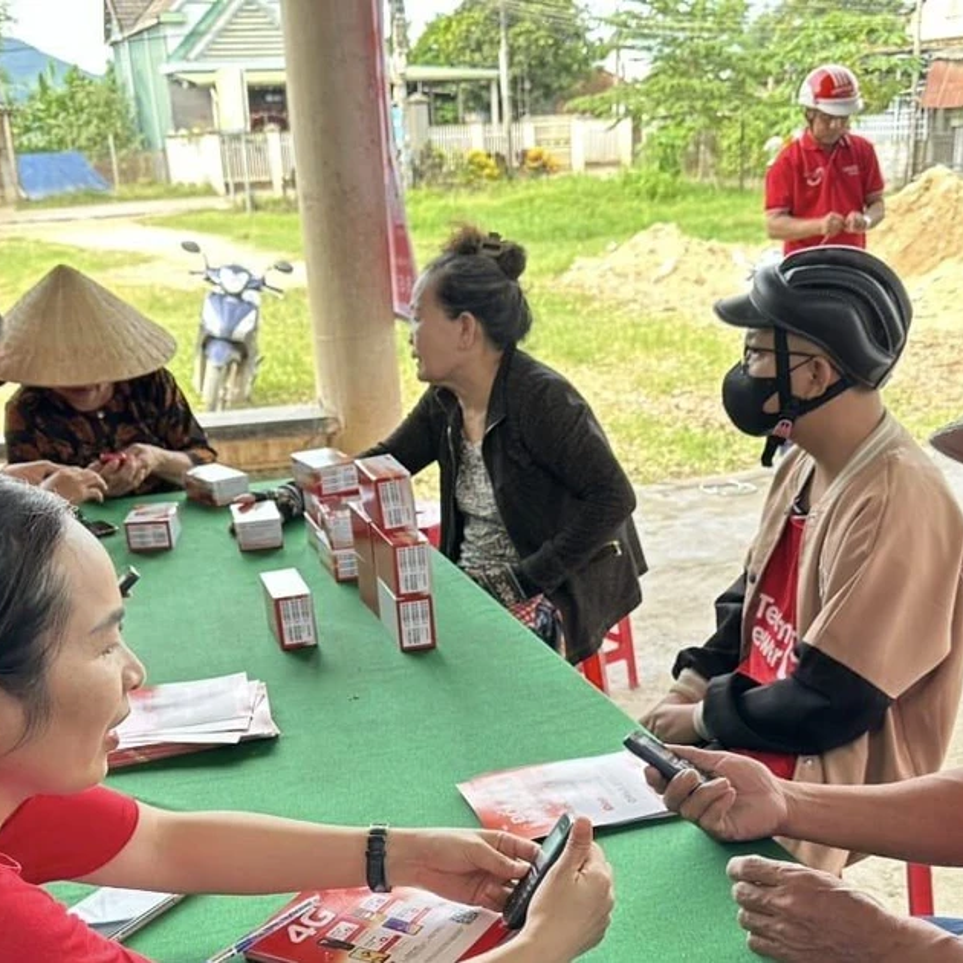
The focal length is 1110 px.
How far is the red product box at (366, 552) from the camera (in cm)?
234.5
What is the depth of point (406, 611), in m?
2.11
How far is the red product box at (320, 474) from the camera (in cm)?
264.5
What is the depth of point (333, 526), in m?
2.52
